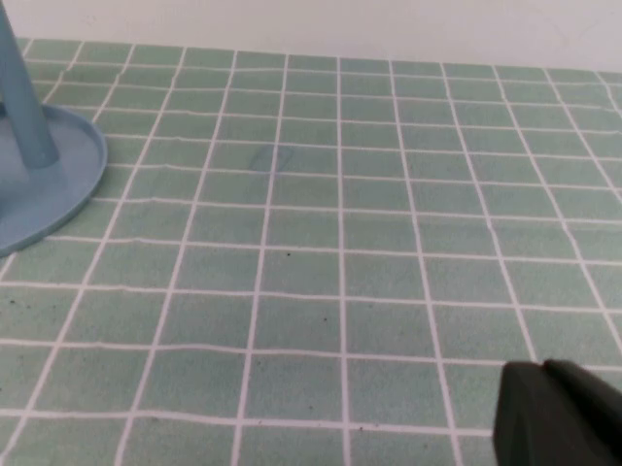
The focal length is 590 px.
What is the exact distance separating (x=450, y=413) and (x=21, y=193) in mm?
301

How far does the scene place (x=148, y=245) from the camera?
1.198ft

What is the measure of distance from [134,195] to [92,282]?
8.3 centimetres

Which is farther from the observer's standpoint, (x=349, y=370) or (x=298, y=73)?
(x=298, y=73)

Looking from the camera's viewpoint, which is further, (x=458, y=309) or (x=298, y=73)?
(x=298, y=73)

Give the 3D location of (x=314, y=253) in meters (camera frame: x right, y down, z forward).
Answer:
(0.007, 0.007, 0.365)

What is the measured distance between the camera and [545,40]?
552 mm

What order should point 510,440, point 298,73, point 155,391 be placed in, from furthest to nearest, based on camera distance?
point 298,73 → point 155,391 → point 510,440

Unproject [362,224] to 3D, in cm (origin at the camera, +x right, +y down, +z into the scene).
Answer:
(3.9, -1.1, 38.9)

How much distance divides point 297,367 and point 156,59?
366 millimetres

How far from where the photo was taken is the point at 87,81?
514 mm

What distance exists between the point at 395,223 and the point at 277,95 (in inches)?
7.37

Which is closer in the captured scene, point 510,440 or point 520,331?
point 510,440

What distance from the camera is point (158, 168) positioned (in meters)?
0.425

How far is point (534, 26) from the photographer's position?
1.782 ft

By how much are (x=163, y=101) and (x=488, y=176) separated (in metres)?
0.269

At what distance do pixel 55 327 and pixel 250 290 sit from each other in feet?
0.345

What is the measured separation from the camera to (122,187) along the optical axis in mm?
406

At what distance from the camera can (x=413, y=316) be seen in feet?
1.083

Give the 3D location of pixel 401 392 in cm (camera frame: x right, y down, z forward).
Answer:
(4.9, 7.5, 29.2)

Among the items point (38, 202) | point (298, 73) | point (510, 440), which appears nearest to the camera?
point (510, 440)

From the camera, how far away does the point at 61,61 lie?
1.765 ft

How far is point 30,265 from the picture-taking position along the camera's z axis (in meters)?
0.348
